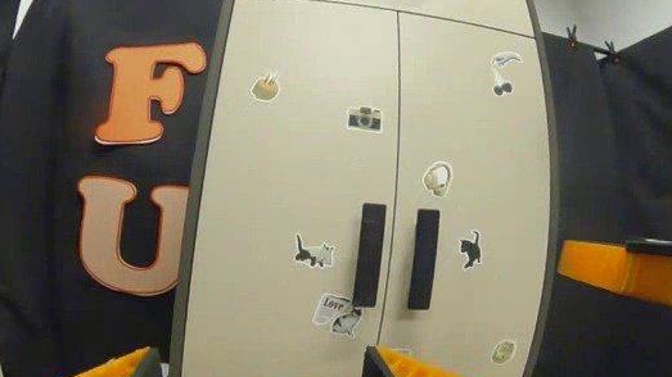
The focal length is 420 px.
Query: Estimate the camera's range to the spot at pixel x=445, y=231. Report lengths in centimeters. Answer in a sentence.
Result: Measured from the camera, the spot at pixel x=445, y=231 is 55.2 centimeters away.
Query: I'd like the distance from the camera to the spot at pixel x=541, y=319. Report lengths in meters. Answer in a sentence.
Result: From the viewpoint of this photo, the spot at pixel x=541, y=319 is 0.553 meters away.
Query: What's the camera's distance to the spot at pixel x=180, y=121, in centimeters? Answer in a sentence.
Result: Looking through the camera, the spot at pixel x=180, y=121 is about 93.6 centimeters away.
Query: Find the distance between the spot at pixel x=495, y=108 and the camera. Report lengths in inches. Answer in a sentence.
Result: The spot at pixel x=495, y=108 sits 23.2 inches from the camera.
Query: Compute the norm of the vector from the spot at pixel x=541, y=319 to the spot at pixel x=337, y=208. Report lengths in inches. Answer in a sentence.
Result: The segment joining the spot at pixel x=541, y=319 and the spot at pixel x=337, y=208 has a length of 15.0 inches.
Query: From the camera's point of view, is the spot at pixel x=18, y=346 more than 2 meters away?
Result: no
